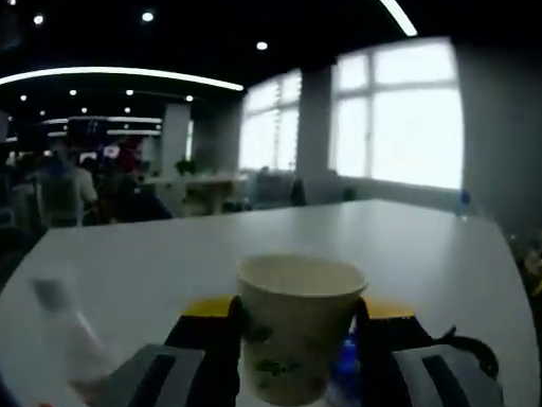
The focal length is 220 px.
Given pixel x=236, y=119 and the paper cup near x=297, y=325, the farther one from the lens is pixel x=236, y=119.
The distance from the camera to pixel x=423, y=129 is 1.94 m.
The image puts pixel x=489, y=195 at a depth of 1.39 m.
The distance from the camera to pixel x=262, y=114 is 4.17 m.
